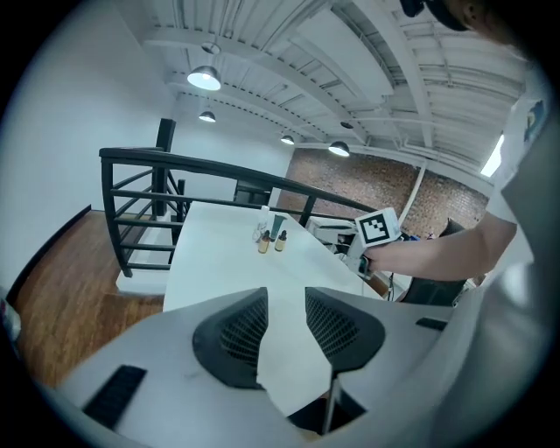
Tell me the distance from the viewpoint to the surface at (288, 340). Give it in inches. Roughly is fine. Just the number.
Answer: 8
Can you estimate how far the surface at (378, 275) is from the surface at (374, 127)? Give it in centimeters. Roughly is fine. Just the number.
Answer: 393
